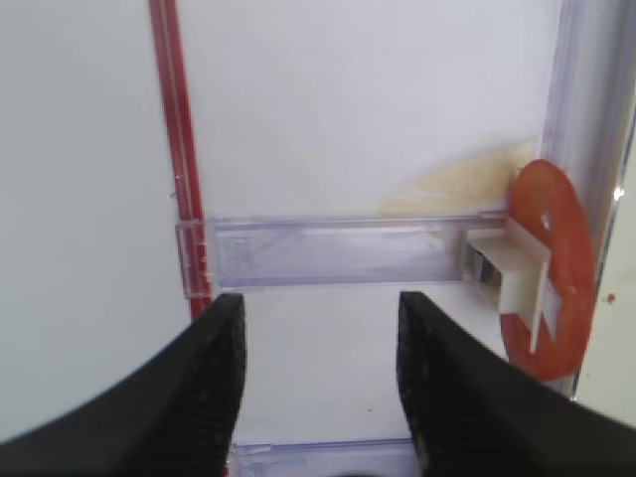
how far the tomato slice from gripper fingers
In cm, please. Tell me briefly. About 11.9 centimeters.
